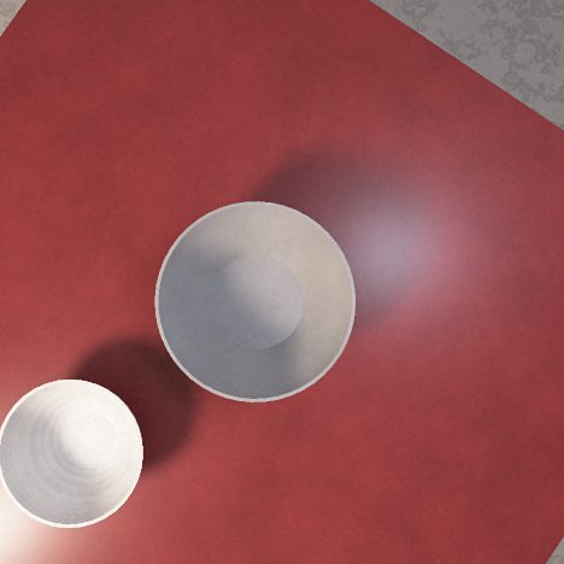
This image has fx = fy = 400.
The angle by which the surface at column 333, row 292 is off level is 59°.
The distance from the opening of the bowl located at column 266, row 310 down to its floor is 2.3 inches.
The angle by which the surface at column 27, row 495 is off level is 69°.
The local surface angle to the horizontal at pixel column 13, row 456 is 65°.
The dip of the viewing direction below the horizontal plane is 86°.
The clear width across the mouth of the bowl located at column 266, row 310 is 6.6 inches.
